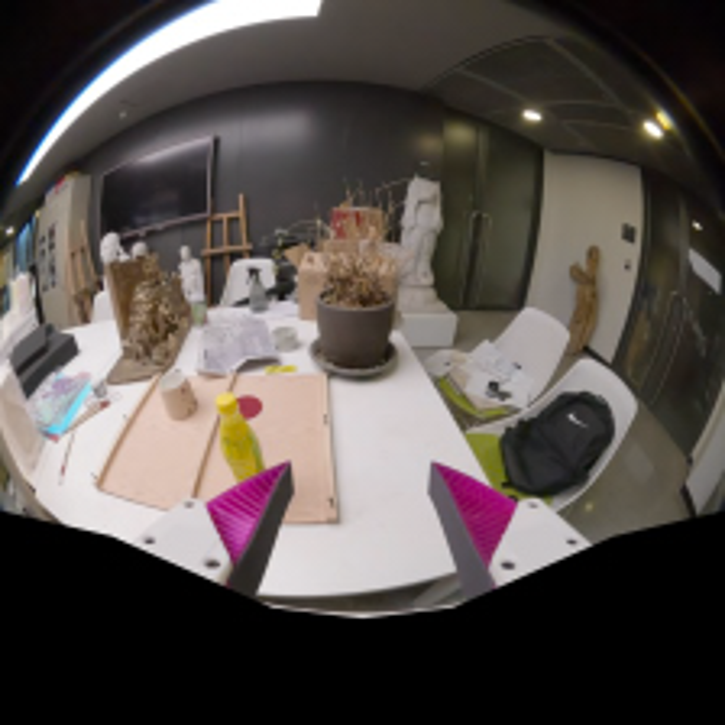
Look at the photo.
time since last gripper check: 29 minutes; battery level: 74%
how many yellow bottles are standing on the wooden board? there is one yellow bottle on the board.
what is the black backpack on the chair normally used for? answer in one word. carrying
Camera-to-potted plant at (357, 315) range? 73.0 cm
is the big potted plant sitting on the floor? no, it's sitting on the table.
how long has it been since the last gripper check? it has been 29 minutes since the last gripper check.
